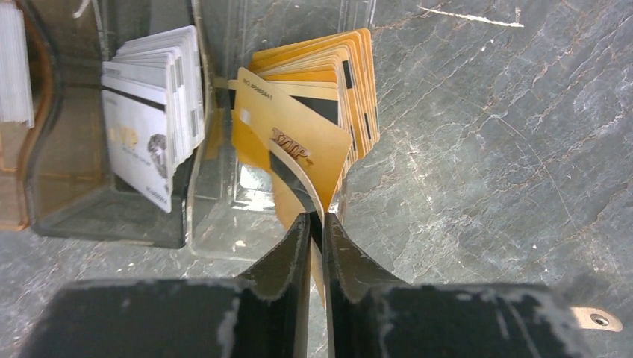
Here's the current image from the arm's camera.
Prompt: closer one? the spot at (550,145) / the spot at (157,321)
(A) the spot at (550,145) (B) the spot at (157,321)
Response: B

Prompt: is the spot at (277,115) further away than 85mm from cam
(A) Yes (B) No
Response: A

Prompt: How far is the spot at (277,115) from the spot at (615,163)?
(A) 137mm (B) 45mm (C) 78mm (D) 240mm
Response: D

Prompt: If I'm looking through this camera, how far away is the spot at (414,339)?
(A) 30mm (B) 45mm
Response: A

Prompt: Estimate, in the real 3D scene, the distance from the spot at (157,321) to the spot at (414,339). In mm, please.
Response: 25mm

